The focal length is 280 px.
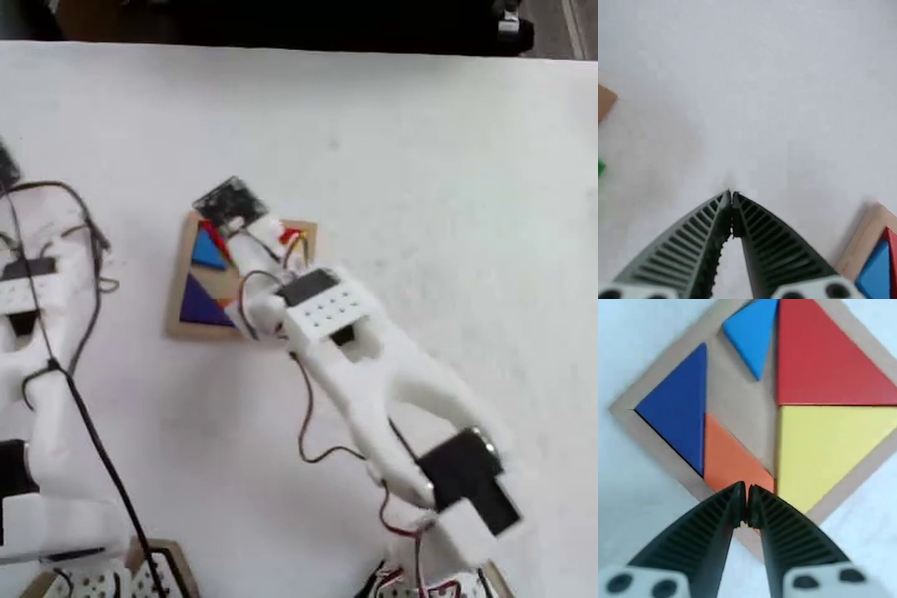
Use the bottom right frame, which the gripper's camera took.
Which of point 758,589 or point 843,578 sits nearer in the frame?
point 843,578

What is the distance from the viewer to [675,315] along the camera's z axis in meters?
0.149

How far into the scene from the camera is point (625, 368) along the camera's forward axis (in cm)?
15.0

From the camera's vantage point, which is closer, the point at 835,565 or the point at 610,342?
the point at 835,565

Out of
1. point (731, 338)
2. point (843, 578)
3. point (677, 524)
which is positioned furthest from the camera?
point (731, 338)

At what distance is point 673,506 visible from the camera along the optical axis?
152mm

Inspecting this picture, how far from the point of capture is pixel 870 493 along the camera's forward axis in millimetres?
152

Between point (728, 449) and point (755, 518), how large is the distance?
0.043 meters

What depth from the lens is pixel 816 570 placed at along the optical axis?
7.6cm

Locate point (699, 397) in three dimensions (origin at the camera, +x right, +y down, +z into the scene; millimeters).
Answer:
(-25, -26, 146)

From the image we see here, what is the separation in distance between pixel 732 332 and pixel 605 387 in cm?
7.2

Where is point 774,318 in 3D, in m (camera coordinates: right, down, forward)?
(0.014, -0.068, 0.148)

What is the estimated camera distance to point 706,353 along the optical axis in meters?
0.146

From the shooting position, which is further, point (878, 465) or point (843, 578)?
point (878, 465)

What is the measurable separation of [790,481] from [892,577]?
0.080 meters

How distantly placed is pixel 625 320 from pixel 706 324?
0.043 metres

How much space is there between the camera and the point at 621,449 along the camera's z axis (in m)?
0.151

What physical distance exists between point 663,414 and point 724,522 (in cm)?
7.1

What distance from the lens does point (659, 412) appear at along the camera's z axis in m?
0.146

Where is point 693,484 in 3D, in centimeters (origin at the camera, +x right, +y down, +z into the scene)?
(-2.8, 1.9, 14.8)

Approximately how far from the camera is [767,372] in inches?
5.93

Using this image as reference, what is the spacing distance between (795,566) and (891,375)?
115 mm

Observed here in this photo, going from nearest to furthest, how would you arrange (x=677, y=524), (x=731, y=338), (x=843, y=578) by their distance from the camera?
(x=843, y=578) → (x=677, y=524) → (x=731, y=338)
